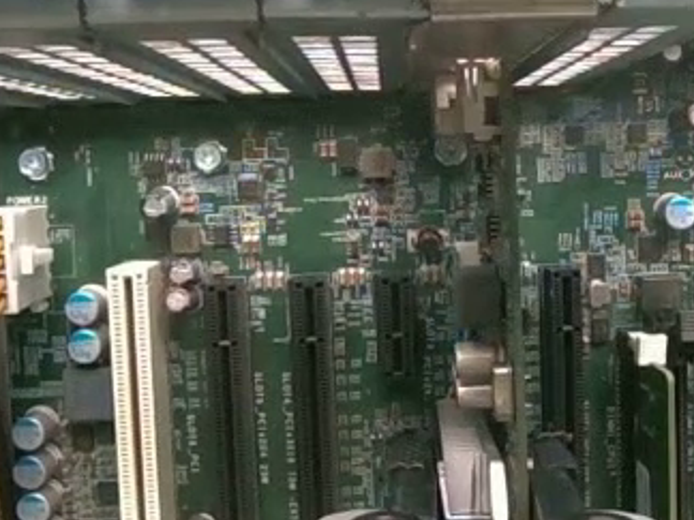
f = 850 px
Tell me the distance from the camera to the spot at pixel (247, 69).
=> It's roughly 0.148 m from the lens.
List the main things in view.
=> Green circuit board, expansion slots, capacitors, white connector, vented metal covers
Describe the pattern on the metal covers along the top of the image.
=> Rows of bright vent openings
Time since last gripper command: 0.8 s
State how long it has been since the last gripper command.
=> 0.8 s
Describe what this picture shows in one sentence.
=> A close view of the inside of a computer, with a green circuit board carrying expansion slots, capacitors and small chips below a row of vented metal slot covers.
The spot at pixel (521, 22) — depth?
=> About 0.102 m from the camera.
